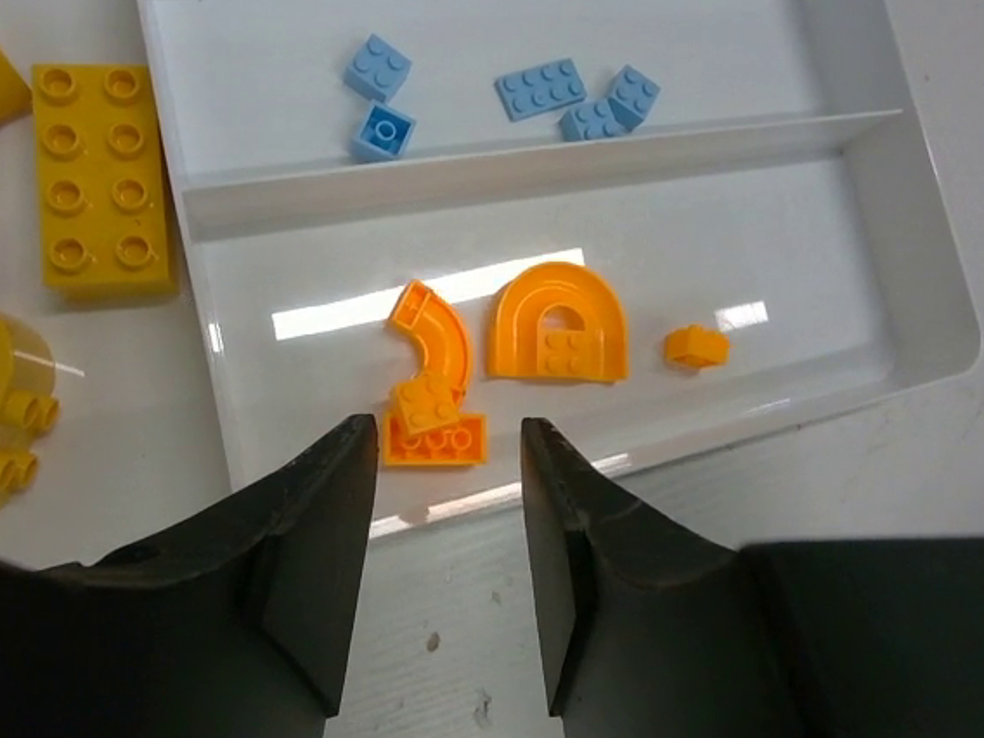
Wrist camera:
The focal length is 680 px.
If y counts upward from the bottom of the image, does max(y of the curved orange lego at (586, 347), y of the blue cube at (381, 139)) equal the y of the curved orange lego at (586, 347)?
no
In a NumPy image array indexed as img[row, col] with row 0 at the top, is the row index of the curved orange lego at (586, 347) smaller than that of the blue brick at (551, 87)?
no
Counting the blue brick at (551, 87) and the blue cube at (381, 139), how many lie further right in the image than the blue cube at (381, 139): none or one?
one
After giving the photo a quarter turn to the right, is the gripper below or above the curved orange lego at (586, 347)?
above
